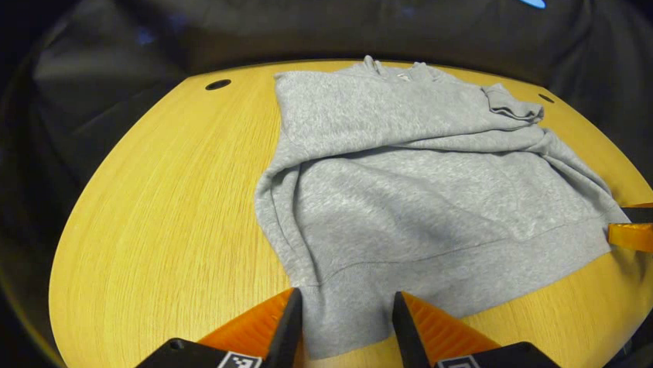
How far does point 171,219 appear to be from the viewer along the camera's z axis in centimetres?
19.0

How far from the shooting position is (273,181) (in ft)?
0.68

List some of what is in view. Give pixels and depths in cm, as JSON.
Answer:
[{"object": "wooden tabletop", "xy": [165, 225], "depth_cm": 18.5}, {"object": "grey sweatshirt", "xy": [421, 202], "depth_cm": 18.3}]

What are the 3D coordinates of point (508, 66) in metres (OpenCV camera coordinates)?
(0.501, -0.399, 0.486)

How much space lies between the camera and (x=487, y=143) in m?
0.24

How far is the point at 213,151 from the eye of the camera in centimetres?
26.1

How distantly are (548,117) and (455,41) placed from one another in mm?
303

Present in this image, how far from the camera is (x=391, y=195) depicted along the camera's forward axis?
0.19m

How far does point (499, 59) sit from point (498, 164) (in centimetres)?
52.2

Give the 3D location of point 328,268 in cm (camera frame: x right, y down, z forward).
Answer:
(0.0, 6.1, 15.0)

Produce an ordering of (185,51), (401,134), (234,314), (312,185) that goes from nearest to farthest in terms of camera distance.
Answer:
(234,314)
(312,185)
(401,134)
(185,51)

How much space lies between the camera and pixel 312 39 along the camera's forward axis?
461 mm

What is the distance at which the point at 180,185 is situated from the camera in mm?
222

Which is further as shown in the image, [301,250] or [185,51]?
[185,51]

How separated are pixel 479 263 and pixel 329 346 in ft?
0.40

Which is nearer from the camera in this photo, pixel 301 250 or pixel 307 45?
pixel 301 250

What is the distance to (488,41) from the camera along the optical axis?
43.5 centimetres

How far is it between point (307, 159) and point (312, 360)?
180 millimetres
